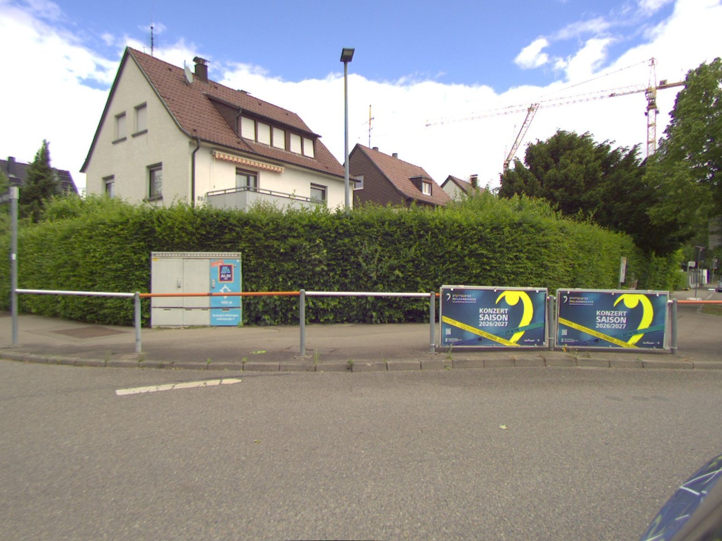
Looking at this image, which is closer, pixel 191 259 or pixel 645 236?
pixel 191 259

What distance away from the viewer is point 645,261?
1960 centimetres

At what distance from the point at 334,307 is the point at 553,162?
16310mm

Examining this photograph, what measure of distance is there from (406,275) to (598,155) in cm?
1588

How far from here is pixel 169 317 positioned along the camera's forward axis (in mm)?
9764

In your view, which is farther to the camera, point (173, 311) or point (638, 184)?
point (638, 184)

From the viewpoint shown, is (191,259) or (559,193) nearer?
(191,259)

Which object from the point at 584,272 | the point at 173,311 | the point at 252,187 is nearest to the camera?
the point at 173,311

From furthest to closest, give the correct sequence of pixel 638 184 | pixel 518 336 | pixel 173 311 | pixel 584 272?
1. pixel 638 184
2. pixel 584 272
3. pixel 173 311
4. pixel 518 336

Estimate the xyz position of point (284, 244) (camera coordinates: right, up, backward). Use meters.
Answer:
(-1.78, 0.59, -10.23)

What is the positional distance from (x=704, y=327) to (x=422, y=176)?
24.9 meters

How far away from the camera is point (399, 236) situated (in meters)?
10.4

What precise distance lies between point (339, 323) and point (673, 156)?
51.8 ft

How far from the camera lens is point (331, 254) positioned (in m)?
10.3

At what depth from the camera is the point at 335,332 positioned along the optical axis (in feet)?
28.9

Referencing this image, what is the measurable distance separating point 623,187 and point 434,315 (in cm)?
1626

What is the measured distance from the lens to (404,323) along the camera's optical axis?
33.6ft

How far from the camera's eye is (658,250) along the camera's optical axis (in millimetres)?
22781

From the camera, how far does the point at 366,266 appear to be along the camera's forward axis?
400 inches

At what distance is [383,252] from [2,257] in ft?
39.1

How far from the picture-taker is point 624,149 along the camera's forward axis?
68.8 feet

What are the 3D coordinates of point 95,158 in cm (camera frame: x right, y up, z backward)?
(-1343, 545, -2184)

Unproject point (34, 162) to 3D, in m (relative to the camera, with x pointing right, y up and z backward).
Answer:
(-20.22, 6.42, -26.51)
